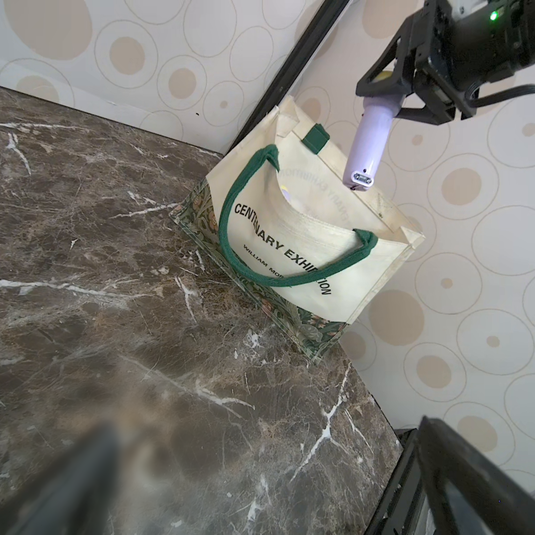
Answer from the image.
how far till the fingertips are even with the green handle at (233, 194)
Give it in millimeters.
295 mm
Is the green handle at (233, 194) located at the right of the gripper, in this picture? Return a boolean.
False
